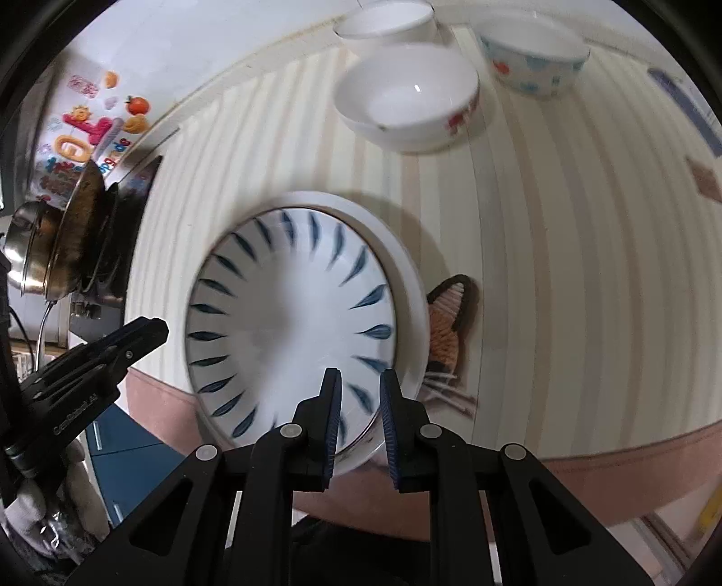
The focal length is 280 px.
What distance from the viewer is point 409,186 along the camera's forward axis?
19.9cm

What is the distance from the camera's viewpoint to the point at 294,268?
7.91 inches

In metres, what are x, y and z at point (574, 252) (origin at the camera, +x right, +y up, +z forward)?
(0.149, 0.036, 0.150)

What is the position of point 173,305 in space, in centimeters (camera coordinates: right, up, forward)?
(-22.7, -0.1, 28.6)

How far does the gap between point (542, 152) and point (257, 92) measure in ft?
1.229

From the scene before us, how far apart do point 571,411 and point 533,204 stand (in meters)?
0.147

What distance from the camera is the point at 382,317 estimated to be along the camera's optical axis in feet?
0.503

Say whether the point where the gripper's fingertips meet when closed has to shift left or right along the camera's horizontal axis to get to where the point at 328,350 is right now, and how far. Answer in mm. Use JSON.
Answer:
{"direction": "left", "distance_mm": 22}

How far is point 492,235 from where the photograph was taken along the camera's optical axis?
0.173 meters

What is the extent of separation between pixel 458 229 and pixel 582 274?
97 millimetres

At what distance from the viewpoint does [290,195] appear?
0.185 metres

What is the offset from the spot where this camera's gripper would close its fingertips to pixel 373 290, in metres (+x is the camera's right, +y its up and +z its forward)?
(0.007, 0.044, 0.030)

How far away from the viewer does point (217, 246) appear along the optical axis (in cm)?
20.0

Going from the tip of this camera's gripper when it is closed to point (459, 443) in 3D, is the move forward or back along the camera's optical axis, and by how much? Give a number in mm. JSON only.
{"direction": "back", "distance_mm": 60}

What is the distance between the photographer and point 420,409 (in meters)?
0.089

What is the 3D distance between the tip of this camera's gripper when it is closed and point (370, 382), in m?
0.029

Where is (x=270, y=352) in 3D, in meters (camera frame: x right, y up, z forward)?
(-0.067, -0.036, 0.203)

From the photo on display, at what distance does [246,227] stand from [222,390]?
130mm

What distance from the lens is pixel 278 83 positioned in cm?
28.7

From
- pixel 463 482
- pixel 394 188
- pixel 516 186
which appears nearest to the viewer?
pixel 463 482

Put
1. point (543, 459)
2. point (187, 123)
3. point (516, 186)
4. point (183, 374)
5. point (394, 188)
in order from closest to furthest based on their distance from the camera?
point (543, 459) < point (516, 186) < point (394, 188) < point (183, 374) < point (187, 123)

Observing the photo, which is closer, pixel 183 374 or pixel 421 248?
pixel 421 248

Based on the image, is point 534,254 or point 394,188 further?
point 394,188

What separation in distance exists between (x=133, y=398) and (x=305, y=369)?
354mm

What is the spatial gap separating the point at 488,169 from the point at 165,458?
4.117 ft

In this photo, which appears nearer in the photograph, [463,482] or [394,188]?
[463,482]

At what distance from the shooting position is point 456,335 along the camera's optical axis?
174 mm
